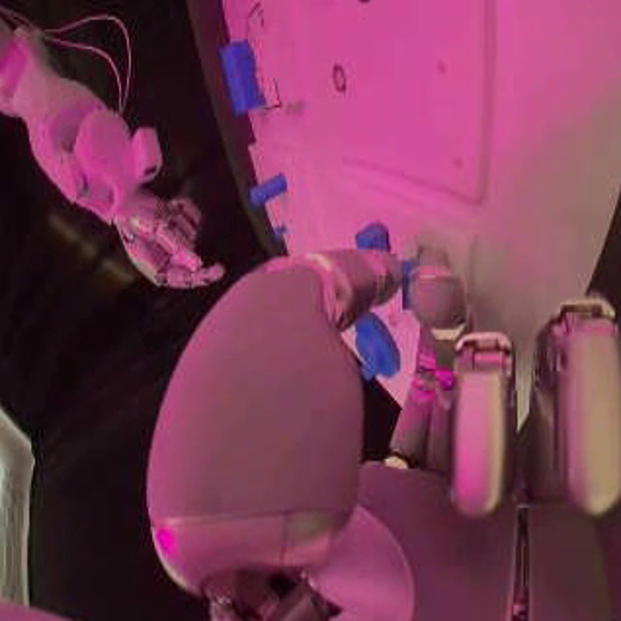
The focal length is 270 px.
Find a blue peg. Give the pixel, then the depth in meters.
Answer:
[373, 235], 0.157 meters

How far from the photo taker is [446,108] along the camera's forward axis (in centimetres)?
8.9

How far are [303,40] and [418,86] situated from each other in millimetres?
101

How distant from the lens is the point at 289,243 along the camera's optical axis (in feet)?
1.191

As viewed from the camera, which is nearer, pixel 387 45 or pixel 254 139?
pixel 387 45

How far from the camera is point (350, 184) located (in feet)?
0.583

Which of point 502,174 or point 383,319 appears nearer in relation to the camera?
point 502,174

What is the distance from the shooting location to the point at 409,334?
205mm

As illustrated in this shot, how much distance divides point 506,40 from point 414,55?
4.1 cm

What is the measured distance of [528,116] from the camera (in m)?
0.063

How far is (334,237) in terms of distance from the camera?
0.775 feet

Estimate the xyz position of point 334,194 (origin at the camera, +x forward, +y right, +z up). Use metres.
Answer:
(0.202, 0.017, 0.073)

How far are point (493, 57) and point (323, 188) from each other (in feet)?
0.525

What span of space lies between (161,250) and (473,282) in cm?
36.6

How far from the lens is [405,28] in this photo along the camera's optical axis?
85 mm

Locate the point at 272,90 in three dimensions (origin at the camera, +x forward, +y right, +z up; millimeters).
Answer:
(190, -37, 139)

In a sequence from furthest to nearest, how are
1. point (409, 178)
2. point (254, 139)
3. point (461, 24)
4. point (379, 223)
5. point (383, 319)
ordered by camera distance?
point (254, 139), point (383, 319), point (379, 223), point (409, 178), point (461, 24)

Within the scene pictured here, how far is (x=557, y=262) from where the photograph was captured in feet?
0.246
